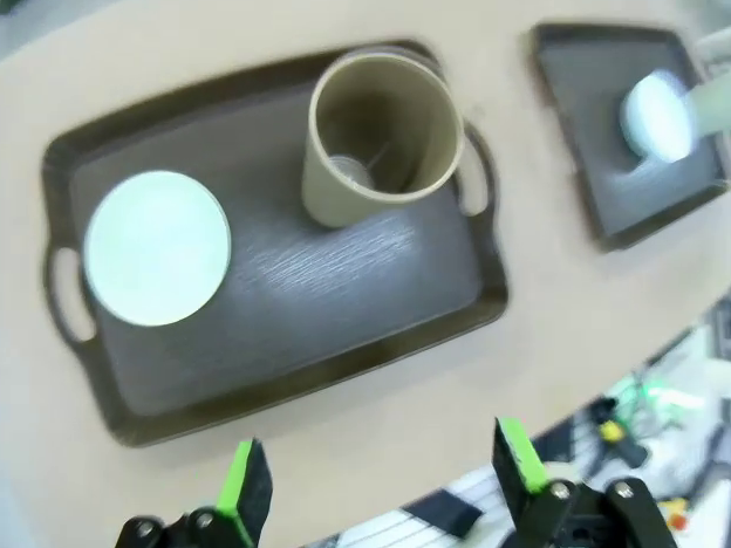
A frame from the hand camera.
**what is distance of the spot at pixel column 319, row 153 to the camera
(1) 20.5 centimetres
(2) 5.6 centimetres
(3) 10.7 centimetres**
1

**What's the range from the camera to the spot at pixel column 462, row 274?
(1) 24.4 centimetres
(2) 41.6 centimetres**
2

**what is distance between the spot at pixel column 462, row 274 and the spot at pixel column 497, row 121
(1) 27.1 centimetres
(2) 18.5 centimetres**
2

